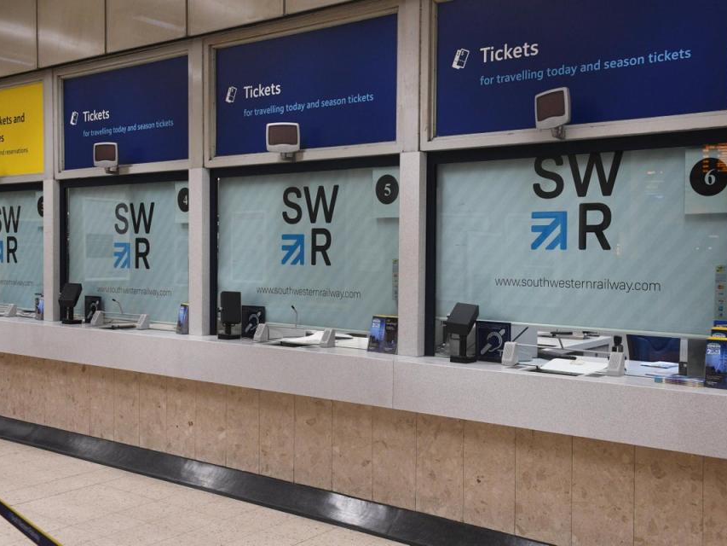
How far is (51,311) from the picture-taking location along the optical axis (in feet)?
20.5

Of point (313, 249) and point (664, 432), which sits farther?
point (313, 249)

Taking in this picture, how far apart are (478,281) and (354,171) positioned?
1.13 meters

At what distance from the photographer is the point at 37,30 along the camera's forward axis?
617 cm

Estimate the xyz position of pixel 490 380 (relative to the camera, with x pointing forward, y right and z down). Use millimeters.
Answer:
(3749, 671, 566)

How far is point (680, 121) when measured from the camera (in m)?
3.45

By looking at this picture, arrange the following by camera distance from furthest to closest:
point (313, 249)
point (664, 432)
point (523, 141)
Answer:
point (313, 249)
point (523, 141)
point (664, 432)

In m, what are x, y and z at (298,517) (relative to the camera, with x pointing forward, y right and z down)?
(4.45, -0.41, 1.54)

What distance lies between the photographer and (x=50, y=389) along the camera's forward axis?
618cm

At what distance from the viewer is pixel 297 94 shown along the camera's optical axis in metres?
4.87

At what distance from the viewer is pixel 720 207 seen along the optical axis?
348 cm

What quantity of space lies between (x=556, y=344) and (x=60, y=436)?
172 inches

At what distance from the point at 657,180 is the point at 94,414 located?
15.2 feet

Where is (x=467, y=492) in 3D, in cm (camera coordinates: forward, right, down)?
(401, 59, 124)

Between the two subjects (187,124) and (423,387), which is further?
(187,124)

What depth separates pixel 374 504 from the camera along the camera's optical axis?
4.32 metres

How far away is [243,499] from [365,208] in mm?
2114

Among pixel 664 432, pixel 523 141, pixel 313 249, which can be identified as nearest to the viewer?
pixel 664 432

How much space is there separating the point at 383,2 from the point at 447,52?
21.5 inches

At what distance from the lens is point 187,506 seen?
4.62 meters

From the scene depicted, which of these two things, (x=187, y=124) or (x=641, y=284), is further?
(x=187, y=124)

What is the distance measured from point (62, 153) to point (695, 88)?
5.14 meters

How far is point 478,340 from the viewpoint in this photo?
412cm
